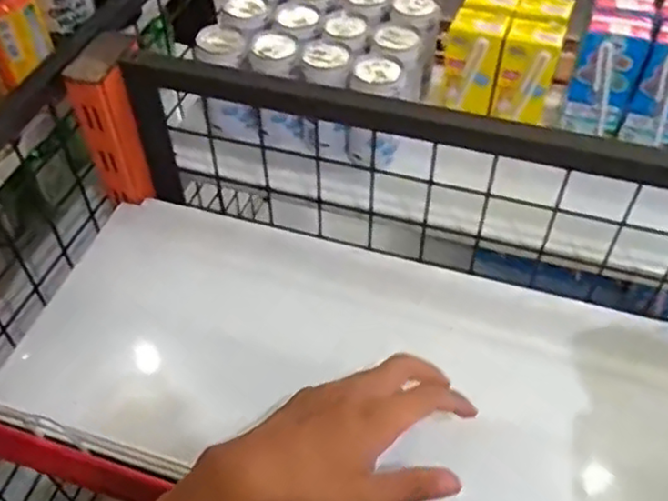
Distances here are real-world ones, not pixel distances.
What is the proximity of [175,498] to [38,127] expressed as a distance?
366 millimetres

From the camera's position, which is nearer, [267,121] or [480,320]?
[480,320]

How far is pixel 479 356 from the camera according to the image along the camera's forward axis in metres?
0.539

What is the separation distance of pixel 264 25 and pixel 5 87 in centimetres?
26.0

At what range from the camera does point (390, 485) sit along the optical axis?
0.401 m

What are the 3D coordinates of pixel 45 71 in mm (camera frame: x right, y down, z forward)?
(-243, -150, 562)

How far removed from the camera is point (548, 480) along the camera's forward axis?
0.478 meters

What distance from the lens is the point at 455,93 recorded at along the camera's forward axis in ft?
2.233

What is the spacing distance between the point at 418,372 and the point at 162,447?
0.200m

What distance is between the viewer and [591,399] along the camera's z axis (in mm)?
514

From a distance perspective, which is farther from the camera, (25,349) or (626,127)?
(626,127)

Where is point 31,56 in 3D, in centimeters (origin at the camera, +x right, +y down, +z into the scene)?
(-25.5, -16.2, 56.1)

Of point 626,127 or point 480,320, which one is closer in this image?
point 480,320

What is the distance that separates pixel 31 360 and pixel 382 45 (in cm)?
42.0

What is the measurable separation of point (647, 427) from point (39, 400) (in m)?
0.450

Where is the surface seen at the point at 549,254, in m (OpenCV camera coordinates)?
(0.185, 0.004, 0.586)

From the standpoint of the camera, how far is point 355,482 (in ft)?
1.289

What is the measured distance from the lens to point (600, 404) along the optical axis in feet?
1.676

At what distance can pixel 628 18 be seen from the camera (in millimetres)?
611

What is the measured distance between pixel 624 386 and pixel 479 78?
1.028ft

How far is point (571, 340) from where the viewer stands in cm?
55.1
